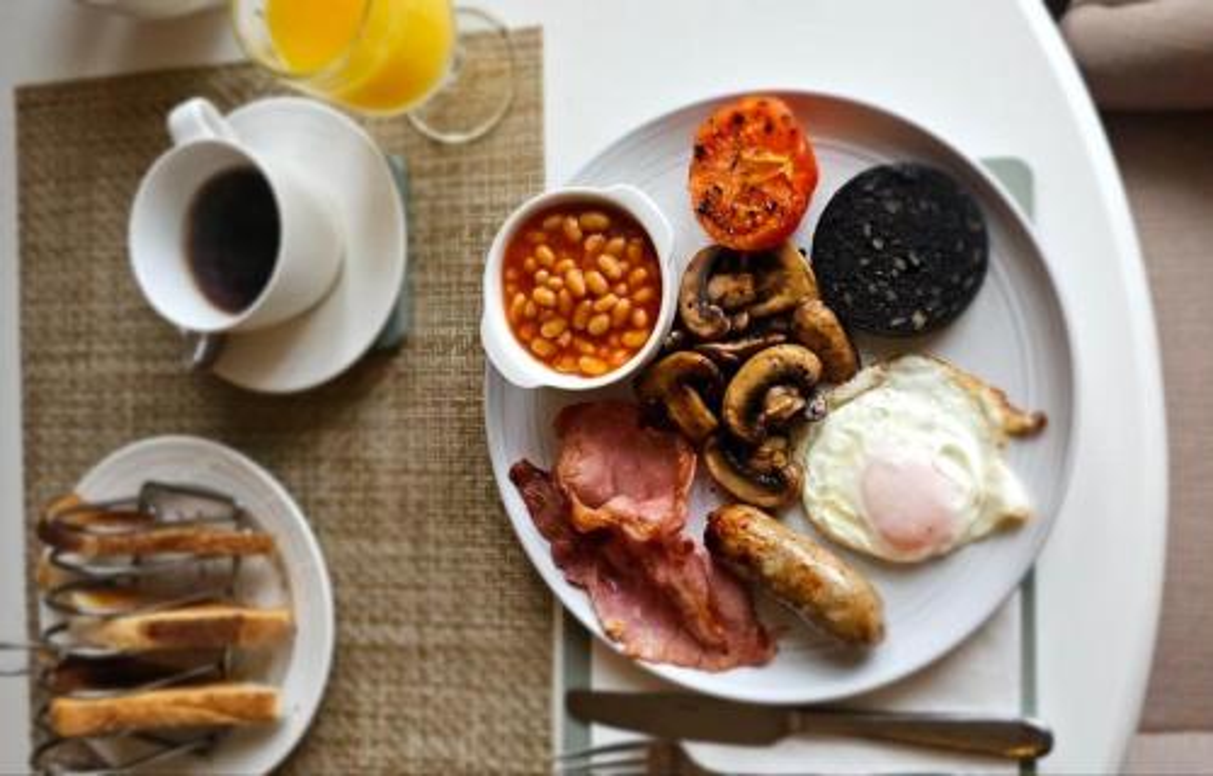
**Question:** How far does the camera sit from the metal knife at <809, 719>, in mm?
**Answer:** 840 millimetres

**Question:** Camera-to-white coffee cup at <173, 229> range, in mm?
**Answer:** 872 millimetres

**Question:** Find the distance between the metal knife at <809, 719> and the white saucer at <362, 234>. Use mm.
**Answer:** 308 millimetres

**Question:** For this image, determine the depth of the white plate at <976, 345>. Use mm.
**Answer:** 828 millimetres

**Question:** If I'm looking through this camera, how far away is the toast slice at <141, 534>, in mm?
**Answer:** 902 millimetres

